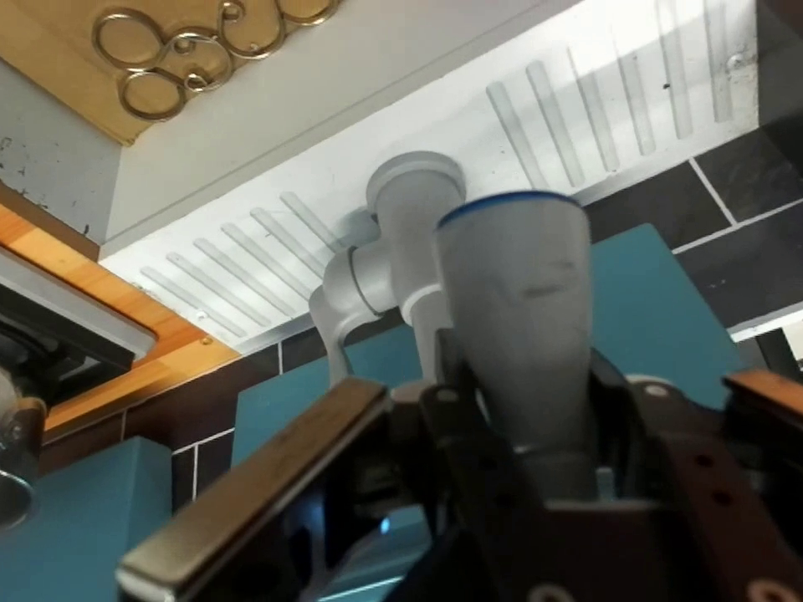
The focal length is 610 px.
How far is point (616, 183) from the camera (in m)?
0.327
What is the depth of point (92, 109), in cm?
36.0
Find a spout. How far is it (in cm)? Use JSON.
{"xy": [518, 277], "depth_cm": 14.2}
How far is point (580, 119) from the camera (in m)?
0.293
